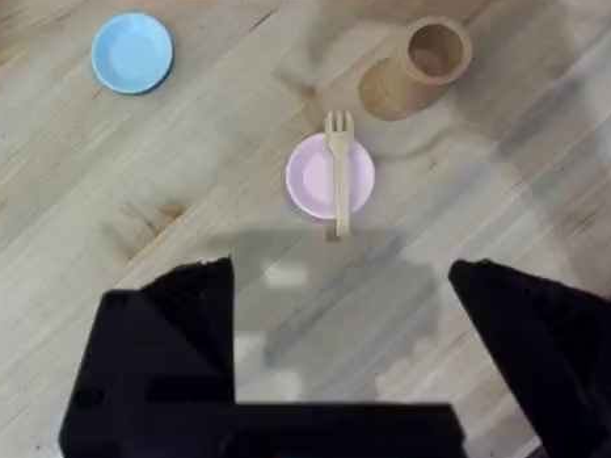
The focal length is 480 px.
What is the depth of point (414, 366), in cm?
42.3
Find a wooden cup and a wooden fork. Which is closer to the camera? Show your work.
Wooden cup: pixel (409, 80), depth: about 39.4 cm
Wooden fork: pixel (338, 120), depth: about 44.2 cm
Comparison: 39.4 < 44.2
Closer: wooden cup
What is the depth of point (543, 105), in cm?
43.3
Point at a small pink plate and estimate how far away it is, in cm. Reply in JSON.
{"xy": [310, 183], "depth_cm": 44.0}
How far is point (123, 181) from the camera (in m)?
0.457
